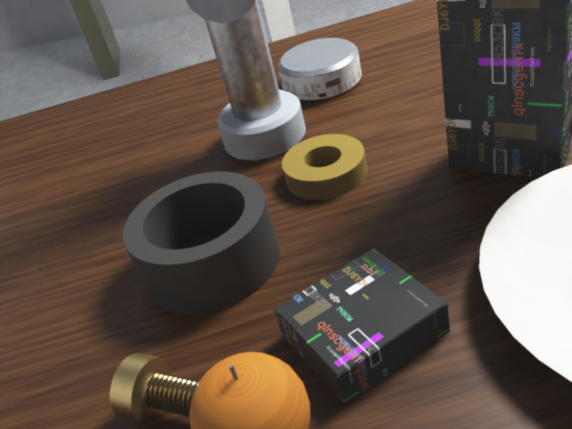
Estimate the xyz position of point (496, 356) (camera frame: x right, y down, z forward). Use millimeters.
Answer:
(121, 81, 366)

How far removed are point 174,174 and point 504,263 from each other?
32.5 cm

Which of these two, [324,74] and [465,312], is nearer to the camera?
[465,312]

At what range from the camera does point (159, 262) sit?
424 mm

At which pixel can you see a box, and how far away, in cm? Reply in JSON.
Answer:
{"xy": [362, 323], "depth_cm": 37.3}

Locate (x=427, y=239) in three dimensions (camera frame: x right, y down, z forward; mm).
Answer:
(101, 18, 457)

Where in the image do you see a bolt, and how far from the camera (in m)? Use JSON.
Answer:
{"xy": [148, 390], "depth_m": 0.369}

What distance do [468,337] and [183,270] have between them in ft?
0.606

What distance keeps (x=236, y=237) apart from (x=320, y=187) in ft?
0.369

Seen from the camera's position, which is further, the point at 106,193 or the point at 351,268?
the point at 106,193

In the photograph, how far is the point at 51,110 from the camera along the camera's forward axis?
2.585ft

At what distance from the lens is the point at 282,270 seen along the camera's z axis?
46.4 centimetres

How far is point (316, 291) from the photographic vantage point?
402 millimetres

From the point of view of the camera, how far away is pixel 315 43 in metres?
0.686

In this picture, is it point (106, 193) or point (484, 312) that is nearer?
point (484, 312)

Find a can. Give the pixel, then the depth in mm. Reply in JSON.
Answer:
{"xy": [320, 69], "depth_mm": 634}

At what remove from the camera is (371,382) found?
1.202 ft

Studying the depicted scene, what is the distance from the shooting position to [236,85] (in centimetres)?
56.0

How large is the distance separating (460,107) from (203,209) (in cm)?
21.1

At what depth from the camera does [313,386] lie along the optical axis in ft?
1.238
